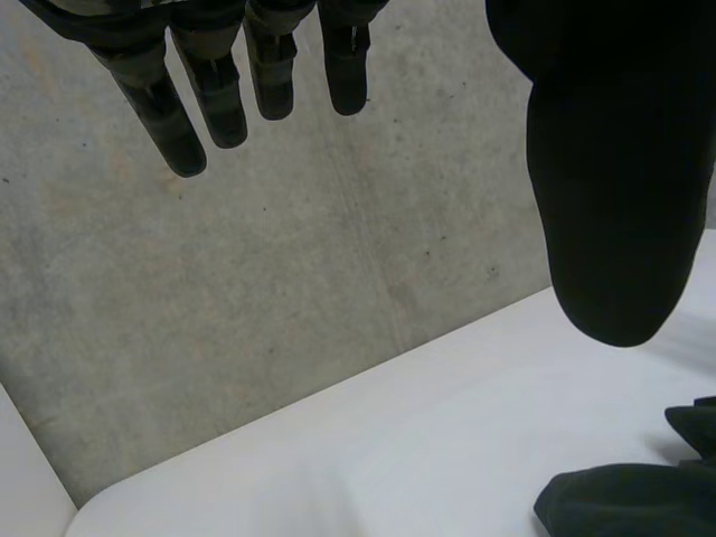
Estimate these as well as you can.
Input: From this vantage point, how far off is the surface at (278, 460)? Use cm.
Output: 61.6 centimeters
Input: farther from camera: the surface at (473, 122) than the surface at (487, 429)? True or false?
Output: True
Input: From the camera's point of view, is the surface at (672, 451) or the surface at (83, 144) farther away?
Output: The surface at (83, 144)
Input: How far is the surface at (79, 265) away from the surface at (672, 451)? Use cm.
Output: 75.7 centimeters
